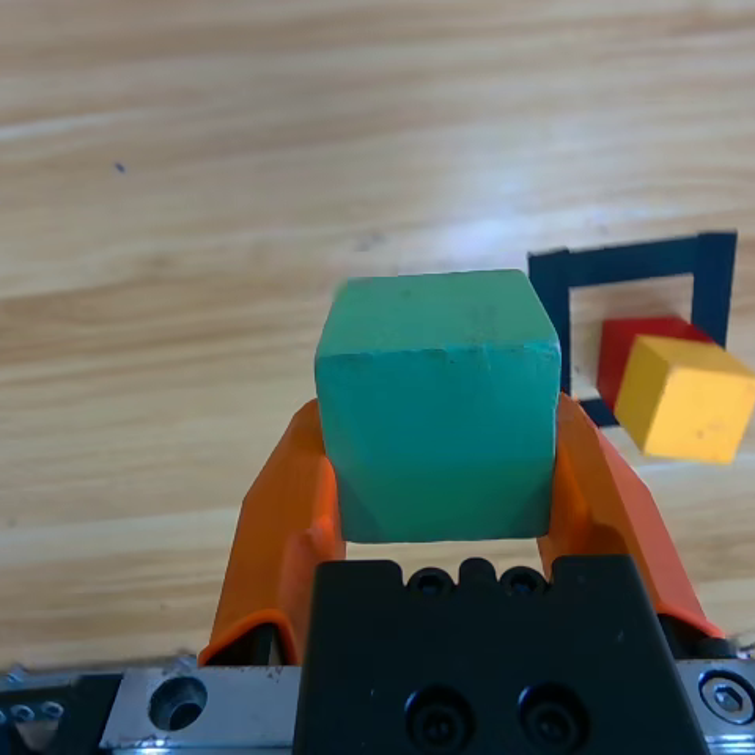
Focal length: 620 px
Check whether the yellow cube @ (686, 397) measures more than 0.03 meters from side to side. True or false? true
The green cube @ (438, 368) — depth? approximately 0.101 meters
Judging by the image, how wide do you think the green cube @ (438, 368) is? approximately 0.039 meters
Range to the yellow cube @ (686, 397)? approximately 0.249 meters
